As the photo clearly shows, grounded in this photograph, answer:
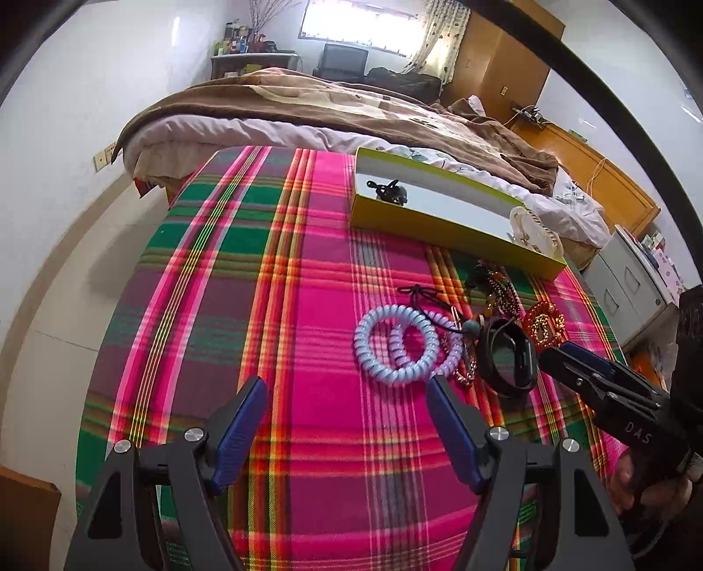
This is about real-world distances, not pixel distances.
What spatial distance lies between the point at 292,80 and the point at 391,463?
1.30 metres

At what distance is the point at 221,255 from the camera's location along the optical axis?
190 mm

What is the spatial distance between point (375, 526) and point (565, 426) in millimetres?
178

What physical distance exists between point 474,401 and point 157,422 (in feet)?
0.64

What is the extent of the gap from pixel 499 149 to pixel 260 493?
1.71 metres

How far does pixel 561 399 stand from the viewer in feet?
0.57

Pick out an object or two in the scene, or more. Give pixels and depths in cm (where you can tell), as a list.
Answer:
- grey drawer cabinet (633, 290)
- black band (508, 356)
- black hair tie (389, 192)
- plaid-covered table (246, 272): 18.5 cm
- yellow-green tray (440, 231): 24.0 cm

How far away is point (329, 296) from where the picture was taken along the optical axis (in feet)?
0.62

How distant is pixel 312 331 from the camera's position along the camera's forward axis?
16.8cm

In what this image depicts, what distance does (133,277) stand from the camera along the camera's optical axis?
0.16m

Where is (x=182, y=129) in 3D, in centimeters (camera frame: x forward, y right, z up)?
(45.5, -40.0, 42.9)

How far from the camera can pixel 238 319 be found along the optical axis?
0.16 metres

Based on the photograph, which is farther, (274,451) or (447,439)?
(274,451)

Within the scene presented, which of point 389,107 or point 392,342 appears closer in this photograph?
point 392,342

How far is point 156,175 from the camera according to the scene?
510 millimetres

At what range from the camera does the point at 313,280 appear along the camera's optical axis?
7.66 inches

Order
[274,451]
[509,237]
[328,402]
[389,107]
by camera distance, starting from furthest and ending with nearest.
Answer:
[389,107] > [509,237] > [328,402] > [274,451]

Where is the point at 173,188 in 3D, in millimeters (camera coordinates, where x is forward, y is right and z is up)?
(550, -459, 313)
